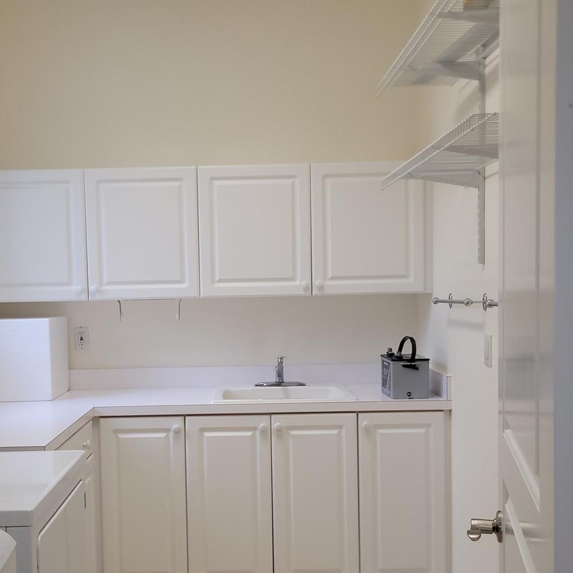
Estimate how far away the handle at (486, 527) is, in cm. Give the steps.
Opposite edges: (466, 531), (502, 531)
Actual size ≈ 7.3 cm
Apparent size = 502 - 466 = 36 px
Focal length ≈ 790 px
Depth = focal length · actual size / apparent size = 790 · 7.3 / 36 = 160.2 cm
